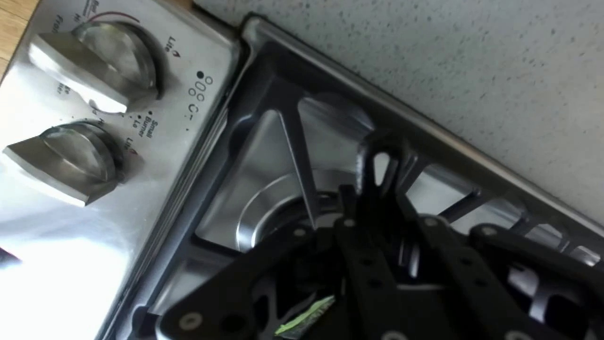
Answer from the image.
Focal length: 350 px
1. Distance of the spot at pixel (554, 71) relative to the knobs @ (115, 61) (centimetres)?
30.1 centimeters
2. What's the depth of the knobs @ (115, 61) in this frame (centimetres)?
18.3 centimeters
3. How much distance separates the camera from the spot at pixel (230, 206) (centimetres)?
31.0 centimeters
